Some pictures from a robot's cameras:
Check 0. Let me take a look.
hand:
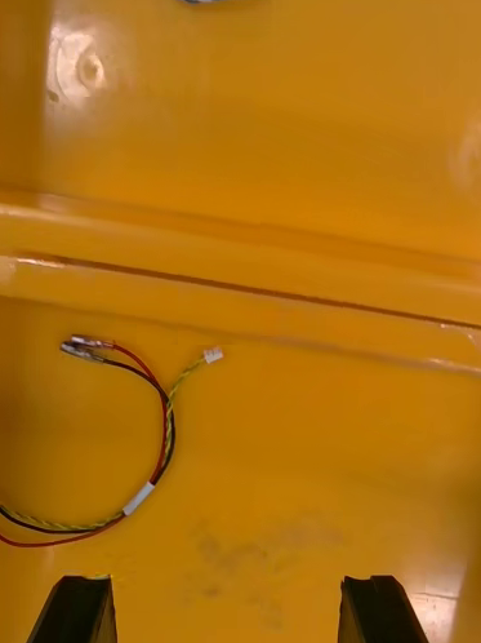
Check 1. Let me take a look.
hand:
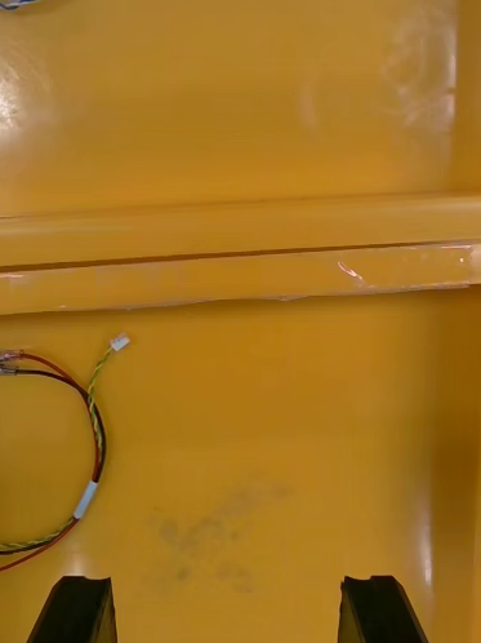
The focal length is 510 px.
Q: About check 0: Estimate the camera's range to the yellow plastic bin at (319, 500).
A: About 26.0 centimeters from the camera.
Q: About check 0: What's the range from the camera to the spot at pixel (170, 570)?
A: Its depth is about 27.3 centimeters.
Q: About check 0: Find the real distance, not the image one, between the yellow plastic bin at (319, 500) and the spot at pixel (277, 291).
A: Estimated: 13.5 centimeters.
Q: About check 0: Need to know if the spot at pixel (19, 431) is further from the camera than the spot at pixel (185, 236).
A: Yes
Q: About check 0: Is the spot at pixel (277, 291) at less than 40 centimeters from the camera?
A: Yes
